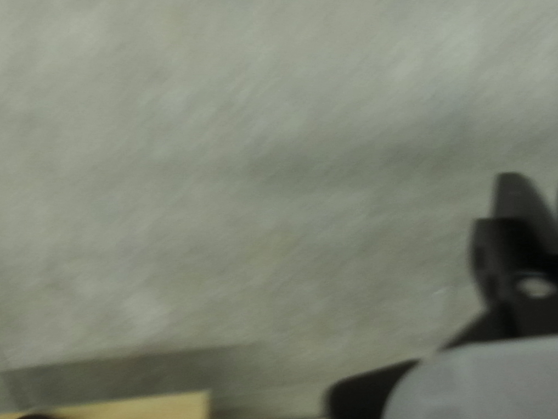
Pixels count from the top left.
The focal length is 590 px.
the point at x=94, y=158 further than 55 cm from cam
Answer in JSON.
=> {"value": false}
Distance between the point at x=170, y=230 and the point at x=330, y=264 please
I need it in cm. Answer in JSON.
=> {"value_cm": 10.4}
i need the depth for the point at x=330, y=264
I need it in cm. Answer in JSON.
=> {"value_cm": 38.9}
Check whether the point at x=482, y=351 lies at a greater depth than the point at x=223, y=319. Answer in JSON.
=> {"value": false}
